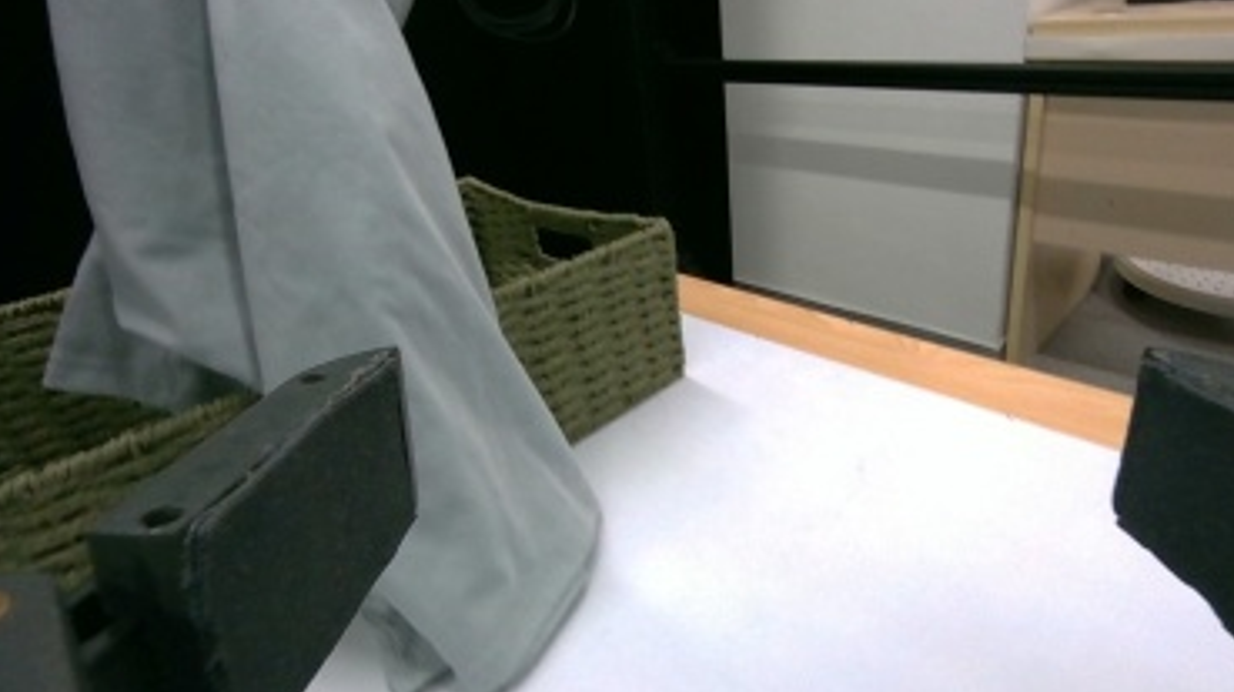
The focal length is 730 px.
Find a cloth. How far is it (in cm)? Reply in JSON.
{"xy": [326, 259], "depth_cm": 28.9}
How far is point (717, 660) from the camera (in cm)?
31.3
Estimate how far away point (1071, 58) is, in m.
1.265
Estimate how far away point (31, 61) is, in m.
0.906
